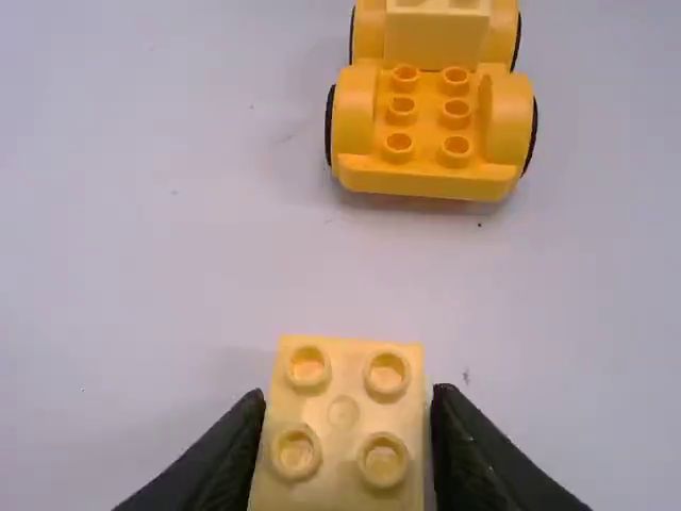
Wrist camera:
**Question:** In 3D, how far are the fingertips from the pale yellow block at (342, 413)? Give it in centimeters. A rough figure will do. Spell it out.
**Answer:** Two centimetres.

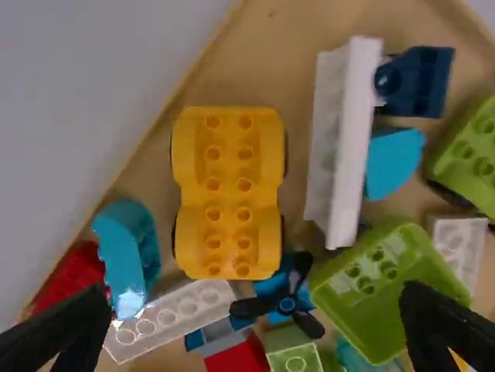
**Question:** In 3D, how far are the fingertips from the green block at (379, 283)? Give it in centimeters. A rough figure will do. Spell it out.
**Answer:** Twelve centimetres.

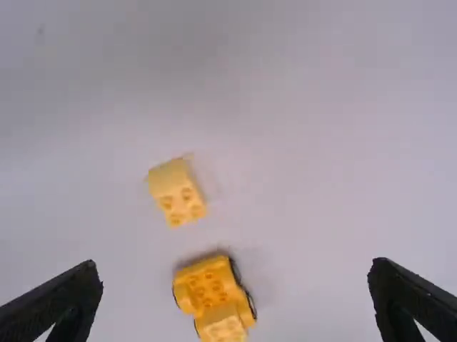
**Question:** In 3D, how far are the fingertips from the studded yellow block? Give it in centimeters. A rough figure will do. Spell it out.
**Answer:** Twelve centimetres.

